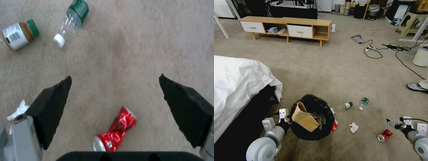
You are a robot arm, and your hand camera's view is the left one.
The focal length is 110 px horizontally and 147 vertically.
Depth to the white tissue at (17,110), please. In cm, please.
approximately 29.4 centimetres
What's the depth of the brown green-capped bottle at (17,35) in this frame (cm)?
approximately 33.7 centimetres
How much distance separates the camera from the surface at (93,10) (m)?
approximately 0.446 metres
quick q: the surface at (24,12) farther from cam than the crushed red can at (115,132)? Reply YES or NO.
YES
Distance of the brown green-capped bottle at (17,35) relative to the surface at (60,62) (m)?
approximately 0.136 metres
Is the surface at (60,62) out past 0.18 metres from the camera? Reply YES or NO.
YES
